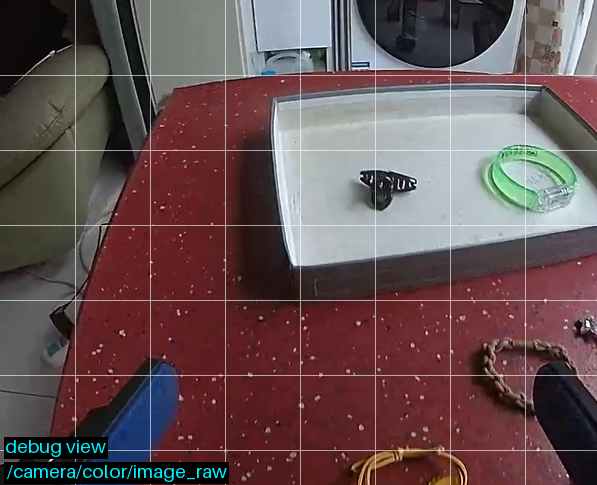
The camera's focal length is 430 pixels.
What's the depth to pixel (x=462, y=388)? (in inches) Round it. It's about 8 inches away.
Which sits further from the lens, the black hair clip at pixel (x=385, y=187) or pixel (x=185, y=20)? That would be pixel (x=185, y=20).
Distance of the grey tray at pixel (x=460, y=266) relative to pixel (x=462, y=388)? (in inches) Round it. Approximately 3 inches.
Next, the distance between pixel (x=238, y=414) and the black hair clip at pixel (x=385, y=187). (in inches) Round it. I'd say 7 inches.
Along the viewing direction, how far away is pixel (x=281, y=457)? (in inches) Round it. I'd say 8 inches.
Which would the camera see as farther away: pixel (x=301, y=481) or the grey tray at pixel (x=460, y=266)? The grey tray at pixel (x=460, y=266) lies farther out.
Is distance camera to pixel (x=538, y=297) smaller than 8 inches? no
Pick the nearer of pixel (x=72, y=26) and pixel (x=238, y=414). Pixel (x=238, y=414), it seems.
